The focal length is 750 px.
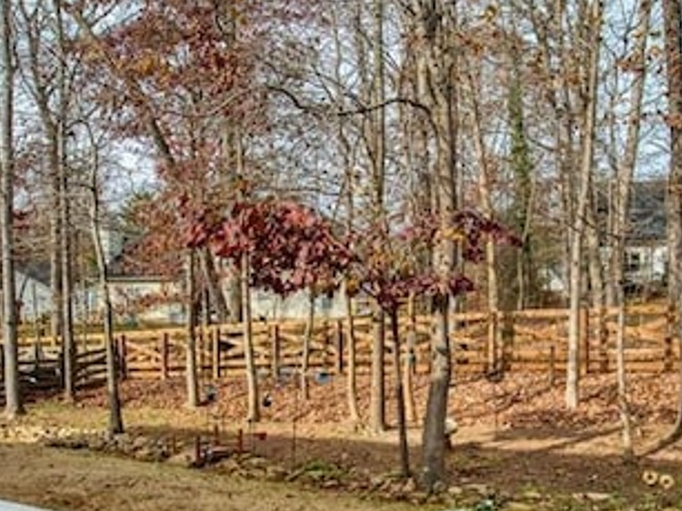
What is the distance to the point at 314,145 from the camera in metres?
9.04

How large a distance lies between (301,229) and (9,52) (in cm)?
955

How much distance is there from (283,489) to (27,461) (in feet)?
10.2

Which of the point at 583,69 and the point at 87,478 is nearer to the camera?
the point at 87,478

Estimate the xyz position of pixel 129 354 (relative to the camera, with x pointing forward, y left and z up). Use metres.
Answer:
(17.11, 4.78, -2.27)

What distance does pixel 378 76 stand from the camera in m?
9.25

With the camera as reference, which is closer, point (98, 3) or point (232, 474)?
point (232, 474)

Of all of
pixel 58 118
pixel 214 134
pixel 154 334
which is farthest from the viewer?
pixel 154 334

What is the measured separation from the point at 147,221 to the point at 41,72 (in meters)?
5.10

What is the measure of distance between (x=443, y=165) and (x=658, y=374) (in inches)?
286

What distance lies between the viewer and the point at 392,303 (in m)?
6.10

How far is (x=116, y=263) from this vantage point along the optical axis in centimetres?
1996

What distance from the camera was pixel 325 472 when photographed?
755cm

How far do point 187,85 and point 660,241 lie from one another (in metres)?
13.1

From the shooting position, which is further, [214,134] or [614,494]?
[214,134]

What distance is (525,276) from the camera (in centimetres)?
1941

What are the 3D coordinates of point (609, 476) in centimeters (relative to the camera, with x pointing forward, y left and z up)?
(713, -265, -217)

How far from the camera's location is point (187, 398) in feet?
45.9

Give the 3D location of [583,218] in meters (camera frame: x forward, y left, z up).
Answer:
(8.63, -2.84, 0.42)

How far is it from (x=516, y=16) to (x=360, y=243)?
668 centimetres

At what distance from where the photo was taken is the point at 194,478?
7246mm

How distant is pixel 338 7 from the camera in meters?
9.50

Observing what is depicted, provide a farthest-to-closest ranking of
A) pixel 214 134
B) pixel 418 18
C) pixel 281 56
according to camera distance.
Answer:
1. pixel 214 134
2. pixel 281 56
3. pixel 418 18
